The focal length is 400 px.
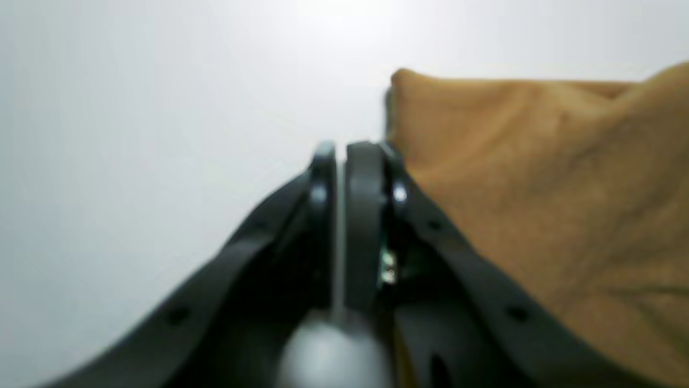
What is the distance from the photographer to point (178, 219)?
12.0 cm

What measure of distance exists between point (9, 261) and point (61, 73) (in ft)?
0.191

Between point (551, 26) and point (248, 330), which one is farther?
point (551, 26)

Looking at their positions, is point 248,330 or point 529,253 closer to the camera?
point 248,330

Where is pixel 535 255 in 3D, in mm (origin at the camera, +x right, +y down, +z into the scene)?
(59, 19, 122)

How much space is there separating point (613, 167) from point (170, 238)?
0.142m

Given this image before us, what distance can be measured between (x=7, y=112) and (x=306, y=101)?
0.280 feet

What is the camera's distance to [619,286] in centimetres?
12.6

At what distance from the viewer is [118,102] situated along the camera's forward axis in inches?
4.60

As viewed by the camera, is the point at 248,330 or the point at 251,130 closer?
the point at 248,330

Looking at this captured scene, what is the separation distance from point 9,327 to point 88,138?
6.3cm

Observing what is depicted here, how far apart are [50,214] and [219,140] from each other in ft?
0.181

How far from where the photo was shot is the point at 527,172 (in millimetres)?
124

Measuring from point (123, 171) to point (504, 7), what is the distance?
125mm

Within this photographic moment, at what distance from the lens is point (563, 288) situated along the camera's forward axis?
12.4cm

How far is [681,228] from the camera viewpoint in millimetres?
134

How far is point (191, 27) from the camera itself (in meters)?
0.115

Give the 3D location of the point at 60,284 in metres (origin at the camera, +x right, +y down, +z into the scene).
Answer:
(-0.086, 0.027, 0.123)

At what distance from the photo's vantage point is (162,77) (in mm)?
116

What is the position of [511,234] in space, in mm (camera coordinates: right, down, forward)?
(51, 12, 122)

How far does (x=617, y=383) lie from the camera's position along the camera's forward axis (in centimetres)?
5.2
